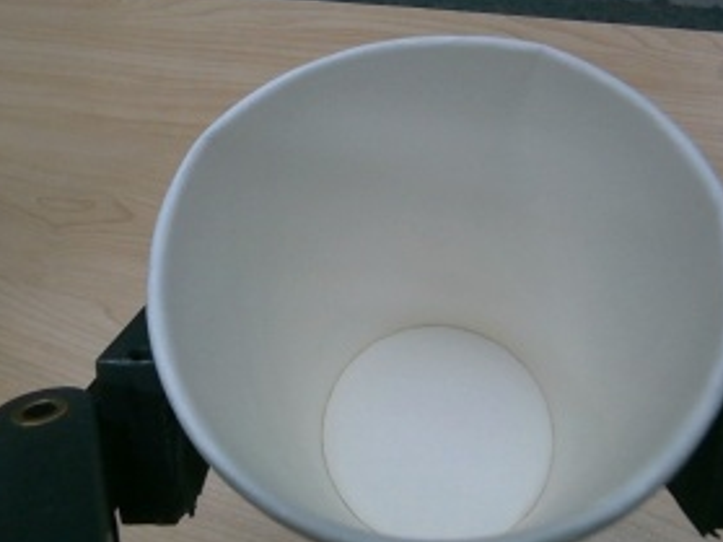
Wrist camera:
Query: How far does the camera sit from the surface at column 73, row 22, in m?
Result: 0.386 meters
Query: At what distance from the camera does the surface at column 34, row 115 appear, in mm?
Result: 337 millimeters
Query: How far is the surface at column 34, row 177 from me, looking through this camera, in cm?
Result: 30.9 centimeters
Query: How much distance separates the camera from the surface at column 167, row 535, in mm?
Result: 203 millimeters
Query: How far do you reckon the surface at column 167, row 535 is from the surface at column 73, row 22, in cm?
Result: 34.9 centimeters
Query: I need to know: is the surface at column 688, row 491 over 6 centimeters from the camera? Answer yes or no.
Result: yes
